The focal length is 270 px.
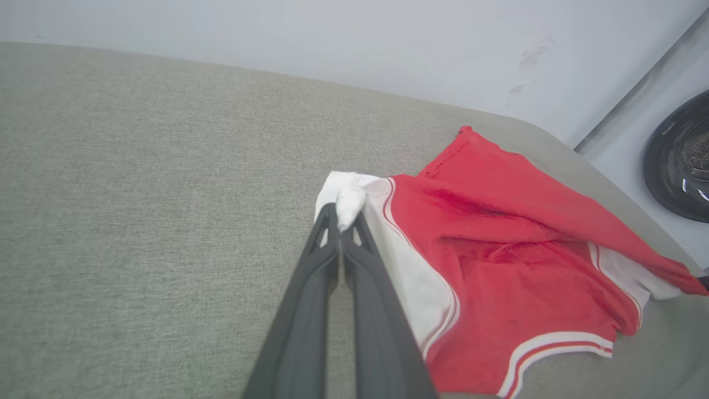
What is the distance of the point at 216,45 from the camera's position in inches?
21.31

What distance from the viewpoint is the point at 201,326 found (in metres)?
0.15

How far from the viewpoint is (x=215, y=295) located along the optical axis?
163 mm

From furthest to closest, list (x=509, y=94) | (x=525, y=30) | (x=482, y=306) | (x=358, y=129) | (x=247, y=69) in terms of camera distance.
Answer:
(x=509, y=94) → (x=525, y=30) → (x=247, y=69) → (x=358, y=129) → (x=482, y=306)

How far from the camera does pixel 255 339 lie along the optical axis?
0.511 ft

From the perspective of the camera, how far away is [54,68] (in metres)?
0.28

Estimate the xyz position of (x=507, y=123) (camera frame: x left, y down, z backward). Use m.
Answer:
(-0.318, -0.136, -0.558)

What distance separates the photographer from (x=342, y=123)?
34.2 centimetres

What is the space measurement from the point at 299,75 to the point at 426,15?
315 mm

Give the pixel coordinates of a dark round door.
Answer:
(684, 161)

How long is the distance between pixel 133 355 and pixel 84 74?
0.31 metres

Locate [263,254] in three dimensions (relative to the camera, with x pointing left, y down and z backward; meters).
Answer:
(0.062, 0.046, -0.188)

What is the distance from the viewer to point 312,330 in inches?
2.33

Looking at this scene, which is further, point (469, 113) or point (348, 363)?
point (469, 113)

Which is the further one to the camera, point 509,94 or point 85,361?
point 509,94

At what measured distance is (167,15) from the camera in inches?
19.19

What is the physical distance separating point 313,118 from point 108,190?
0.688 feet

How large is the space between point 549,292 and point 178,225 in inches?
12.20
